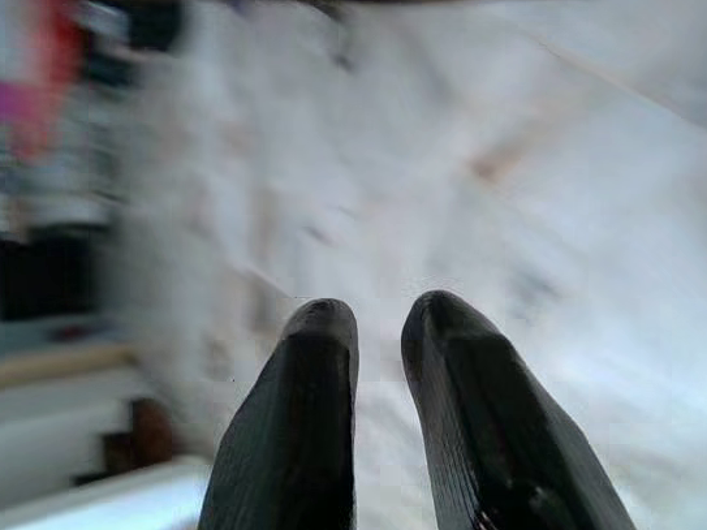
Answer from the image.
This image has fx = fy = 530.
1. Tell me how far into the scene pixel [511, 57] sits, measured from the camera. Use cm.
94 centimetres
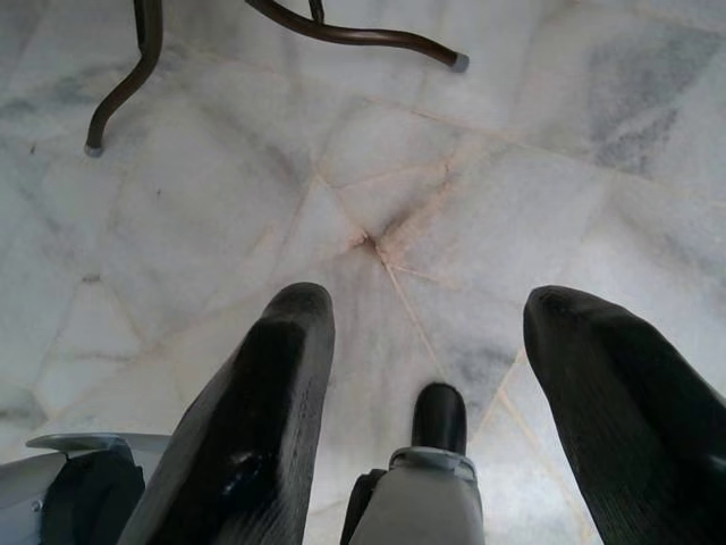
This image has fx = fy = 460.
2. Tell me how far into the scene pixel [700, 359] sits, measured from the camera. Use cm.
61 centimetres
